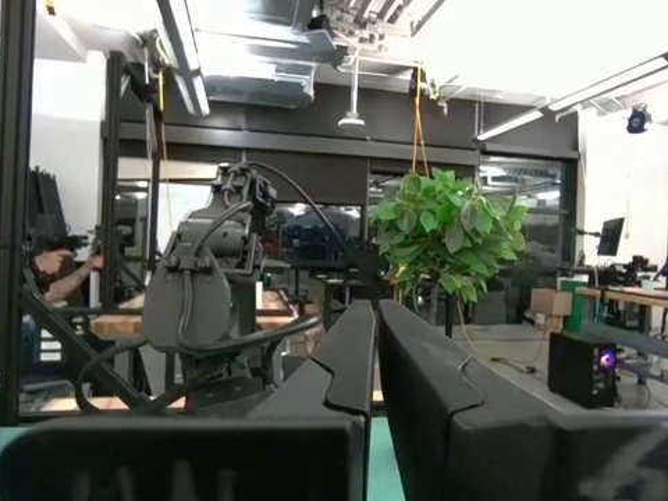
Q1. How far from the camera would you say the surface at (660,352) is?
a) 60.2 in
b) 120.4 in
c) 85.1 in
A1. b

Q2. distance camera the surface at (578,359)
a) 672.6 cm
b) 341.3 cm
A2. b

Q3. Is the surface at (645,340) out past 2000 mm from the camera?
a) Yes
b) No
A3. a

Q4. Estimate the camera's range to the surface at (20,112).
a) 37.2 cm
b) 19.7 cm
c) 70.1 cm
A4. c

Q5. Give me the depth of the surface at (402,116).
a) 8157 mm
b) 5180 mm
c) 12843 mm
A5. b

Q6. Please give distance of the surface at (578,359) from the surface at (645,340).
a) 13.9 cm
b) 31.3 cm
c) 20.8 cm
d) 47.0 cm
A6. d

